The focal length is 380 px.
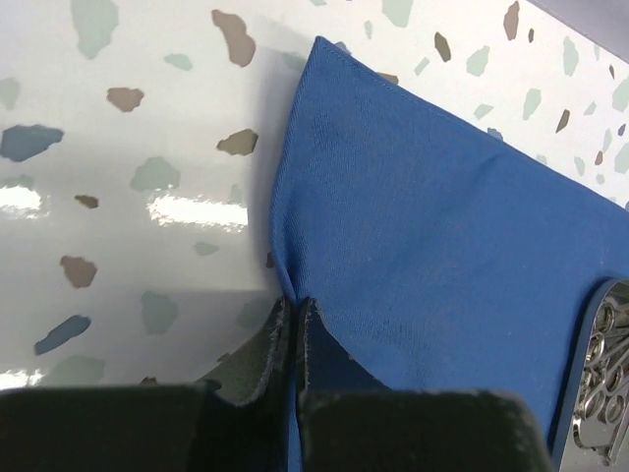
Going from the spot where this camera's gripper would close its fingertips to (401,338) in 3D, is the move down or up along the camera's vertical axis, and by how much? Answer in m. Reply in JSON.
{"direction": "down", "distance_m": 0.023}

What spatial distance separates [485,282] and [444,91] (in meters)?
0.102

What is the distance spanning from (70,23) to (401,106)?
121 millimetres

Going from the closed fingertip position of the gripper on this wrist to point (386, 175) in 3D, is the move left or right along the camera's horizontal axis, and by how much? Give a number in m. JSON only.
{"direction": "right", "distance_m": 0.037}

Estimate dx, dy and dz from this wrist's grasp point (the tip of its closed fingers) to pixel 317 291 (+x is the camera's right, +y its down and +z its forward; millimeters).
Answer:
(7, -3, 8)

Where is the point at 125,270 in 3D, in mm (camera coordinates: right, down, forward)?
(-63, 10, 124)

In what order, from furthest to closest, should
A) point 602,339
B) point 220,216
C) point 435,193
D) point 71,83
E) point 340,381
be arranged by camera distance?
point 602,339 > point 435,193 > point 220,216 > point 71,83 > point 340,381

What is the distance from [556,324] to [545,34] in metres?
0.176

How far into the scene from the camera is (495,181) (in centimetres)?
20.0

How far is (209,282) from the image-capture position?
137mm

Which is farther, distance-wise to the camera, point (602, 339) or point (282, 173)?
point (602, 339)

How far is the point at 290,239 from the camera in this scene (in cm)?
14.8

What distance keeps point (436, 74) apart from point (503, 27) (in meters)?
0.056

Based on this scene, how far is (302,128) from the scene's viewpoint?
14.5cm

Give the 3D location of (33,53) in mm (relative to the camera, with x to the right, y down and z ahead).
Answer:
(-81, -52, 107)

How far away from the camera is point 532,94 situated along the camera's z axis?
21.5cm

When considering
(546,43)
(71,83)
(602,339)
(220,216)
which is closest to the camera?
(71,83)

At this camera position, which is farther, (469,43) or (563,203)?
(563,203)

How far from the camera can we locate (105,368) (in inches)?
4.86

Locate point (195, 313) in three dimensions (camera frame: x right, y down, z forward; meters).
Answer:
(-0.045, 0.026, 0.136)

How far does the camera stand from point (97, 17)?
0.113 meters

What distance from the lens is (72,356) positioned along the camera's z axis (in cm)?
11.8

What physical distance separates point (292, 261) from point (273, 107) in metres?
0.058

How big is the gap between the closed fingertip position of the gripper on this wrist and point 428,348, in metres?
0.081

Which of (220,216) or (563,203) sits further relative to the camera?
(563,203)

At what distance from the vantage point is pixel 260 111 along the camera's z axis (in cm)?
14.0
